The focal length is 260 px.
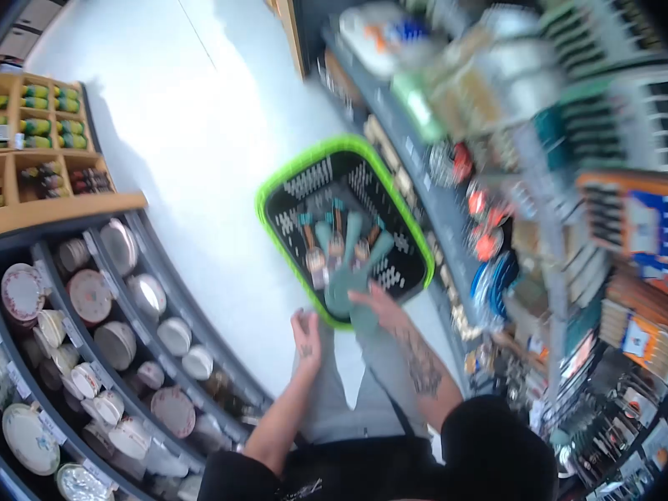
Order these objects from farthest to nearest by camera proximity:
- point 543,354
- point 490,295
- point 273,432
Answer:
1. point 490,295
2. point 543,354
3. point 273,432

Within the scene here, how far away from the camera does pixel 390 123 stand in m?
0.680

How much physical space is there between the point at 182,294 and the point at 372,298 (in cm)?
95.0

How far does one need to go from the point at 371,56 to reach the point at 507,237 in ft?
2.233

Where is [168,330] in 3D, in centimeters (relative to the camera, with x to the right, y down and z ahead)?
(-71.9, 34.6, 91.6)

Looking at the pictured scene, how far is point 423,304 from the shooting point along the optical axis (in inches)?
46.53

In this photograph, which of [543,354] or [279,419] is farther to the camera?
[543,354]

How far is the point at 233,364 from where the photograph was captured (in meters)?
1.136

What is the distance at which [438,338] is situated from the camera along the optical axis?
1.237m

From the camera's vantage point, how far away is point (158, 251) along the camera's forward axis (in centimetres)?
100.6

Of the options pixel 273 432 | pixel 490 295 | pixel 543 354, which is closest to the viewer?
pixel 273 432

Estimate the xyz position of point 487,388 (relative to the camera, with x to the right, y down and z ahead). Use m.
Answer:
(0.924, 0.819, 1.181)

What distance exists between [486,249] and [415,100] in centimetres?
48.5

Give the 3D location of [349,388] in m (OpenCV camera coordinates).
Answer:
(0.077, 0.644, 1.087)

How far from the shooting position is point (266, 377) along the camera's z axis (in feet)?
4.023

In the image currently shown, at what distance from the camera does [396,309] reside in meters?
0.548

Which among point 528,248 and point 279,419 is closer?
point 279,419

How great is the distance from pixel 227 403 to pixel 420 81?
152.4 centimetres

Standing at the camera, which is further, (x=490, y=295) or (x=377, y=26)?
(x=490, y=295)

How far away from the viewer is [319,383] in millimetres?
566

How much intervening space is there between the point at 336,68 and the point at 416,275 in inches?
28.60

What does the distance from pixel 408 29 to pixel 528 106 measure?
22.38 inches

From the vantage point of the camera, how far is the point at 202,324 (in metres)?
1.096
